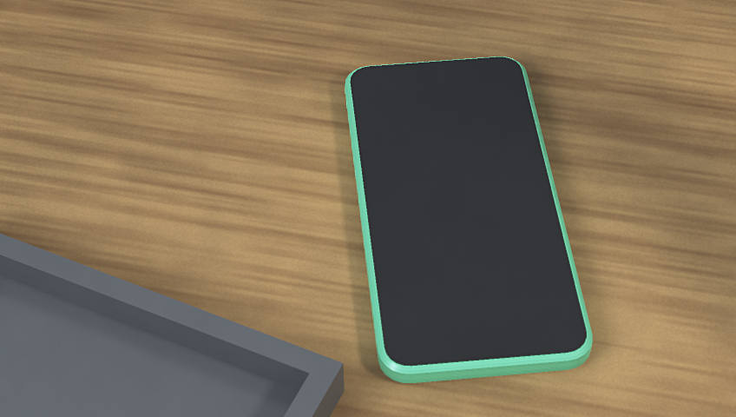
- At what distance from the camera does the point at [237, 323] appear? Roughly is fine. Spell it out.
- Forty-five centimetres
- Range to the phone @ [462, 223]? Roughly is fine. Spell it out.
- Forty-eight centimetres
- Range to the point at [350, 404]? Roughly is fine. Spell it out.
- Forty-four centimetres
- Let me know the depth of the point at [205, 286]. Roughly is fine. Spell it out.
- Forty-eight centimetres
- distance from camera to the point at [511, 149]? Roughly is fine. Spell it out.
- Fifty-one centimetres
